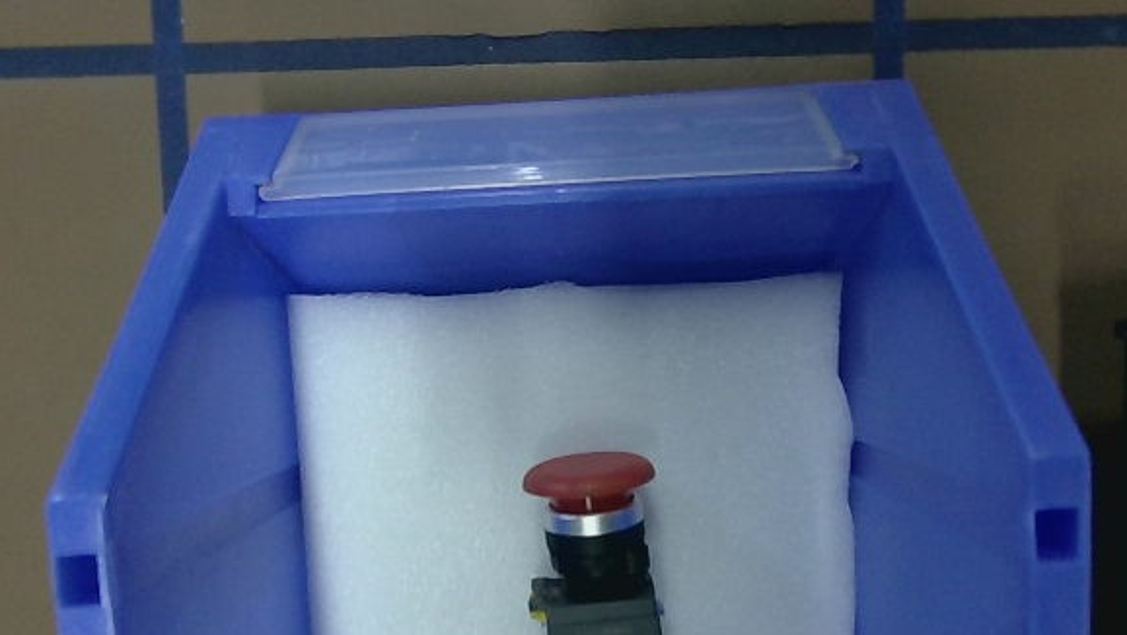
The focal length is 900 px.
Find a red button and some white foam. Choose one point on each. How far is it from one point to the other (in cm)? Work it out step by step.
Red button: pixel (581, 484), depth ≈ 24.7 cm
White foam: pixel (435, 400), depth ≈ 28.2 cm
Difference in the image plane ≈ 5.1 cm
Depth difference = 28.2 − 24.7 = 3.5 cm
Distance = √(difference in the image plane² + depth difference²) = √(5.1² + 3.5²) = 6.2 cm
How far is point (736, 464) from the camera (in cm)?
28.2
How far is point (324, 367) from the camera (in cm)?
28.1
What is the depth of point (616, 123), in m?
0.251
